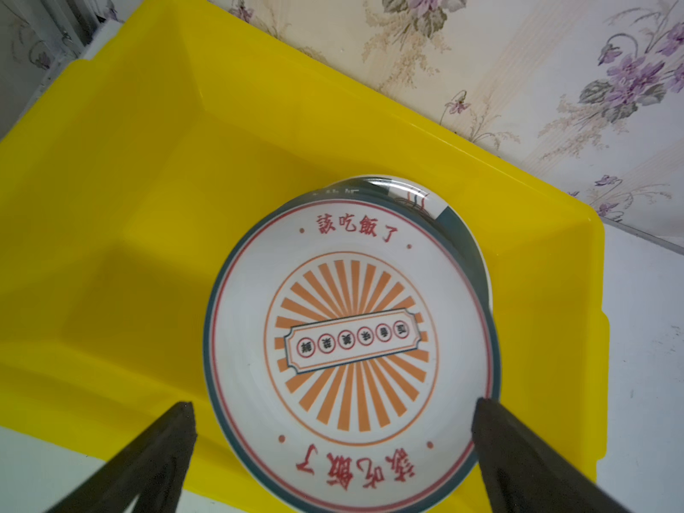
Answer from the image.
How far forward, along the gripper's axis, is the sunburst plate at <351, 342> from the tips of the jaws in cm? No need to be exact.
Approx. 7 cm.
Identify whether the sunburst plate at <351, 342> is left or right of the gripper in the image.
I'd say right.
